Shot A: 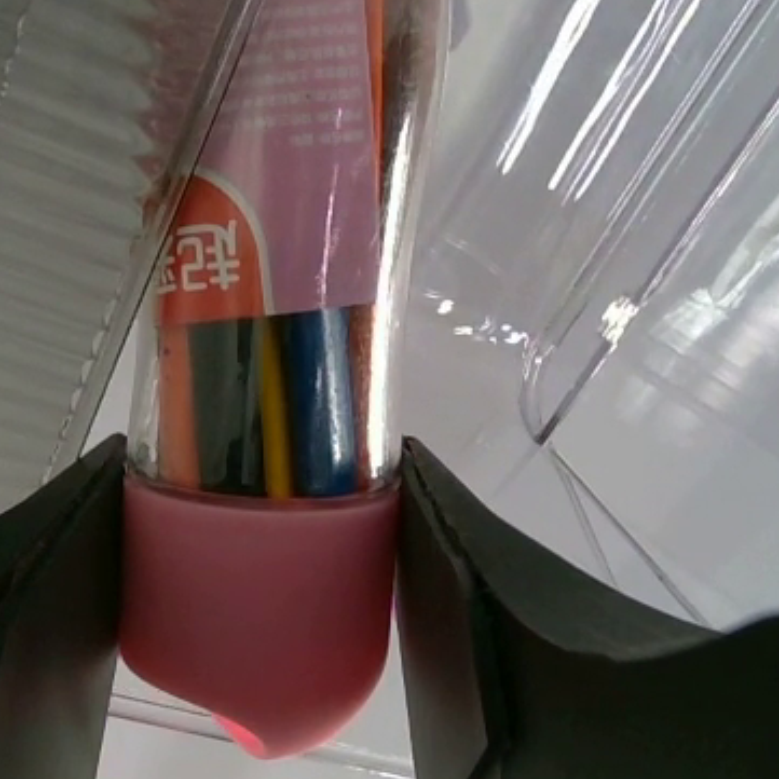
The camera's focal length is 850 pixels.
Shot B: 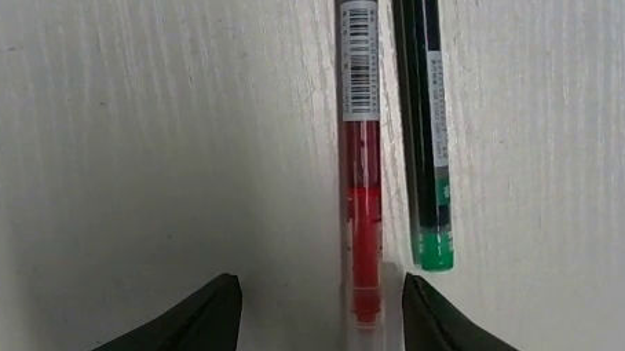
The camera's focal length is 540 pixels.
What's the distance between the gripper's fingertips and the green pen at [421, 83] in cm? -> 6.1 centimetres
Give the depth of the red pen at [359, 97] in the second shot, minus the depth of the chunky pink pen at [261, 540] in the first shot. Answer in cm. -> 3.0 centimetres
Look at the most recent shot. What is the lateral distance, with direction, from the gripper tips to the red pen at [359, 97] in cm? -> right: 1.0 centimetres
